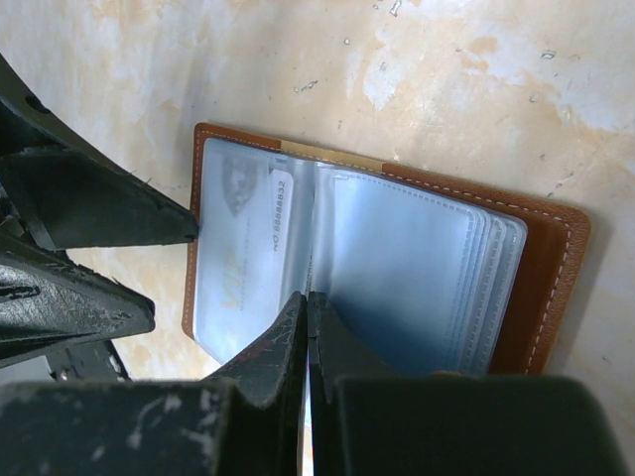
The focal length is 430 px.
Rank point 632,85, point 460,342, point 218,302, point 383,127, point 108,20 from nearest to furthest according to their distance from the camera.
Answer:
point 632,85
point 460,342
point 383,127
point 218,302
point 108,20

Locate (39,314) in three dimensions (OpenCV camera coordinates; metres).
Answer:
(-0.089, 0.024, 0.136)

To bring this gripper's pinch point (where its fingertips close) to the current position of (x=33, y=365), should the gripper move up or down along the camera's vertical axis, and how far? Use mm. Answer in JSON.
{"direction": "down", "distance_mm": 113}

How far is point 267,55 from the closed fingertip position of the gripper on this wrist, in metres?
0.09

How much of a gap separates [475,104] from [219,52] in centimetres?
11.9

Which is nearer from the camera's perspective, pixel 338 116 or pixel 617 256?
pixel 617 256

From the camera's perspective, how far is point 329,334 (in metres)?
0.10

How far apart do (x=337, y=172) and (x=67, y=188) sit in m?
0.12

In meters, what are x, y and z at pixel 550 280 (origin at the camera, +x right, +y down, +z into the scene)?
(0.055, 0.010, 0.100)

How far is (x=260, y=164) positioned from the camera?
156mm

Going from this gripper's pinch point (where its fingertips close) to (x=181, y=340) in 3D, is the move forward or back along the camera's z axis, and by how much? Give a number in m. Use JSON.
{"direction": "forward", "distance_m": 0.084}

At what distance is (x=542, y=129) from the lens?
0.10 meters

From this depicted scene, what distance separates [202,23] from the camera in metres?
0.19

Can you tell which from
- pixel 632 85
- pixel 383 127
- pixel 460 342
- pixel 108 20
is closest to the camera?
pixel 632 85

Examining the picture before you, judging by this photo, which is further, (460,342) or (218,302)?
(218,302)

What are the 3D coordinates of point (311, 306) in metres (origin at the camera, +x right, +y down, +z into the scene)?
(-0.002, 0.021, 0.130)

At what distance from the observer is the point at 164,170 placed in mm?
226

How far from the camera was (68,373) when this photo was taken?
35.8 centimetres

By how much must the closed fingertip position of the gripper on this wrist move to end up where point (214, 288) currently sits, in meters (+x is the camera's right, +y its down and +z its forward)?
(-0.042, 0.000, 0.038)

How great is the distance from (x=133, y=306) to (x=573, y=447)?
0.434ft

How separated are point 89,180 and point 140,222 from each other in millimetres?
26

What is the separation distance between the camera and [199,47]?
193mm

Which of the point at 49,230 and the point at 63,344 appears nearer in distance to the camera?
the point at 63,344

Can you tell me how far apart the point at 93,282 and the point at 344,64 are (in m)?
0.10

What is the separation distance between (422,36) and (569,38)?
38 millimetres

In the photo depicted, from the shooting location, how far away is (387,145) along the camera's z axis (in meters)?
0.13

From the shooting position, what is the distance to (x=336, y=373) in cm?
8.0
